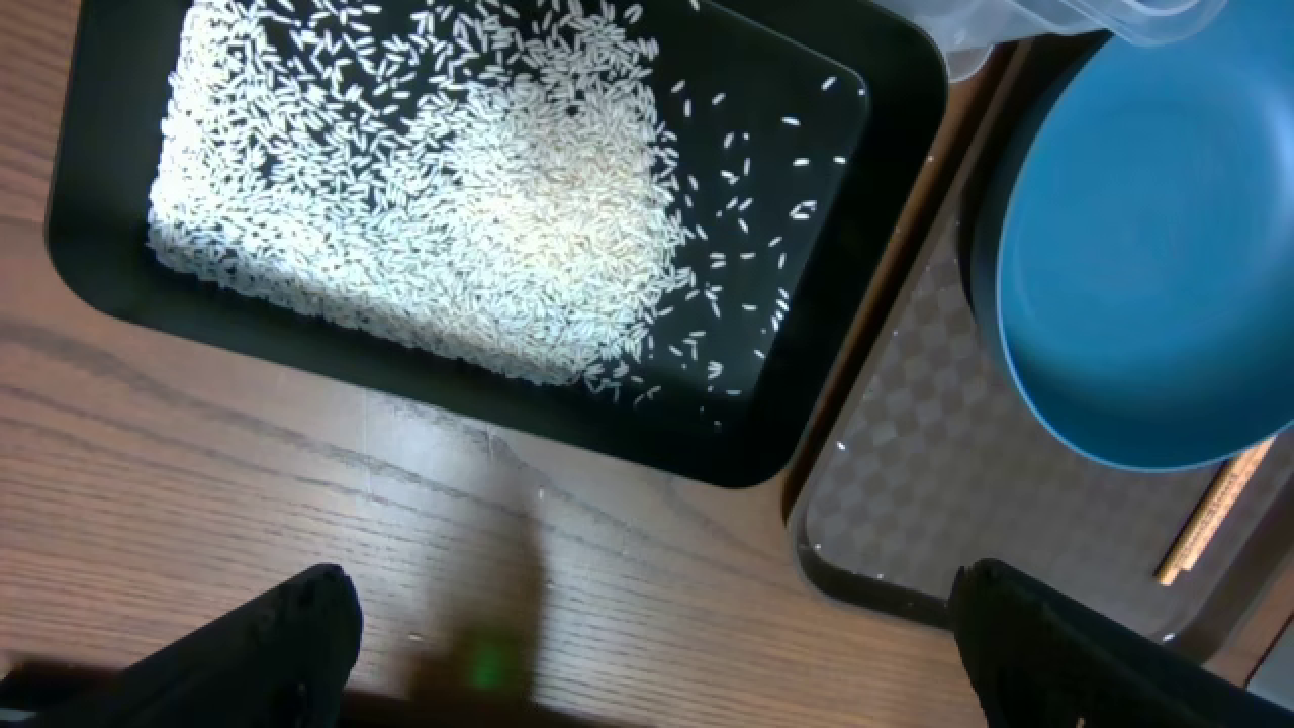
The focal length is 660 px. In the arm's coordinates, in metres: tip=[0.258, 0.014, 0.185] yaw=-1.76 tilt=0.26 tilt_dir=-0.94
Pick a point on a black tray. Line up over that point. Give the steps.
Black tray: at (753, 49)
Going straight down, the gripper lands at: (568, 326)
Gap right in the picture ≈ 0.076 m
Gap up in the picture ≈ 0.110 m
Picture right, in the arm's axes = (cos(yaw), sin(yaw)) = (cos(-1.76), sin(-1.76)) = (-0.188, -0.982)
Picture up, in the arm's axes = (-sin(yaw), cos(yaw)) = (0.982, -0.188)
Move = gap right · picture right + gap up · picture up = 0.076 · (-0.188, -0.982) + 0.110 · (0.982, -0.188) = (0.094, -0.095) m
Target = tip + move = (0.258, 0.014) + (0.094, -0.095) = (0.352, -0.081) m
Length of the move = √(0.094² + (-0.095)²) = 0.134 m
Lined up to begin with (within 0.02 m)? 0.134 ≥ 0.02, so no
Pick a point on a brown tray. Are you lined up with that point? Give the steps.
Brown tray: at (945, 486)
Going straight down, the gripper lands at: (568, 326)
Gap right in the picture ≈ 0.189 m
Gap up in the picture ≈ -0.090 m
Picture right, in the arm's axes = (cos(yaw), sin(yaw)) = (cos(-1.76), sin(-1.76)) = (-0.188, -0.982)
Picture up, in the arm's axes = (-sin(yaw), cos(yaw)) = (0.982, -0.188)
Move = gap right · picture right + gap up · picture up = 0.189 · (-0.188, -0.982) + (-0.090) · (0.982, -0.188) = (-0.124, -0.169) m
Target = tip + move = (0.258, 0.014) + (-0.124, -0.169) = (0.134, -0.155) m
Length of the move = √((-0.124)² + (-0.169)²) = 0.210 m
Lined up (within 0.02 m)? 0.210 ≥ 0.02, so no
